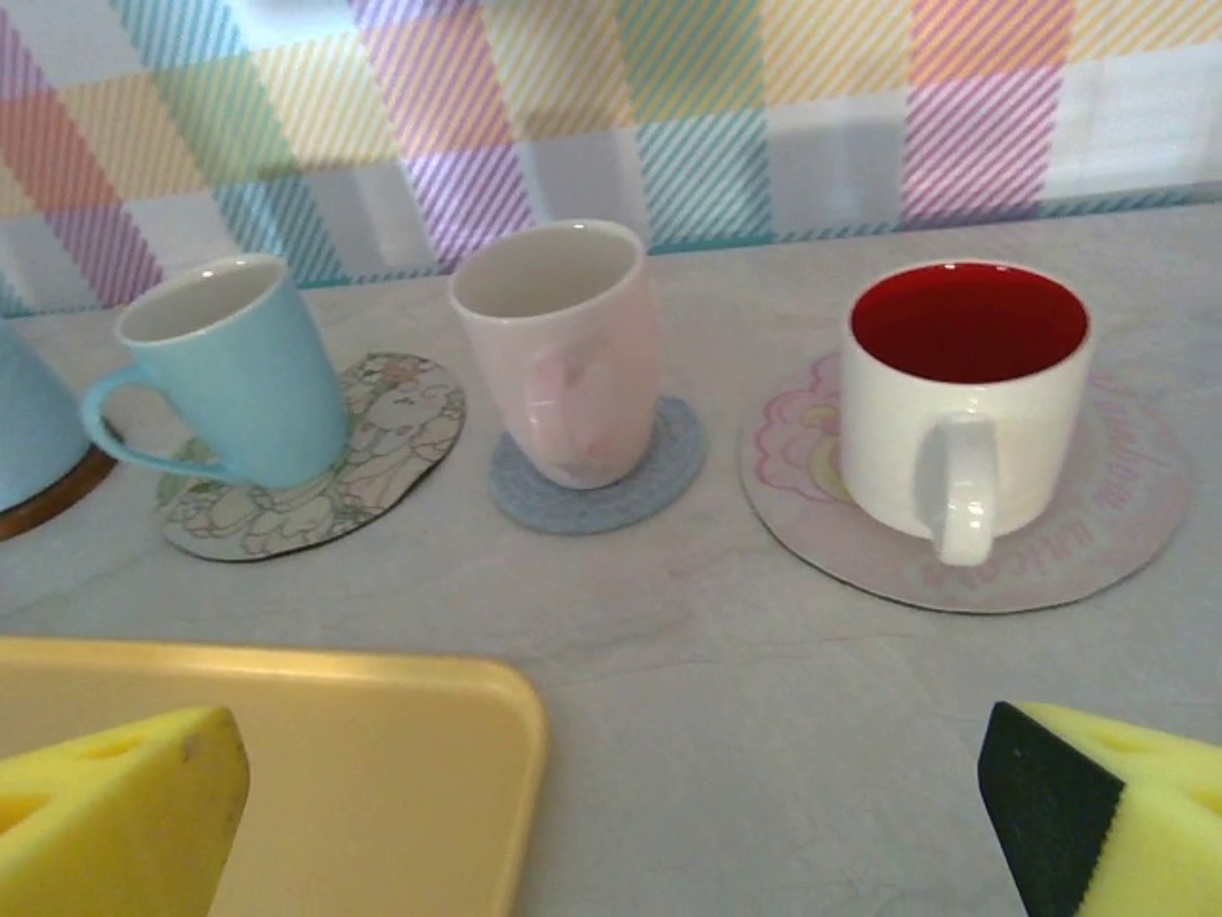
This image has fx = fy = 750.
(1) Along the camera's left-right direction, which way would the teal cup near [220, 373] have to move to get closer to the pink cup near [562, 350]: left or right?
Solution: Right.
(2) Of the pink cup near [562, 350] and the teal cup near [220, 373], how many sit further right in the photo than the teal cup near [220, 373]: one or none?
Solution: One.
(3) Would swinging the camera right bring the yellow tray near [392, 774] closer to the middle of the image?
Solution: No.
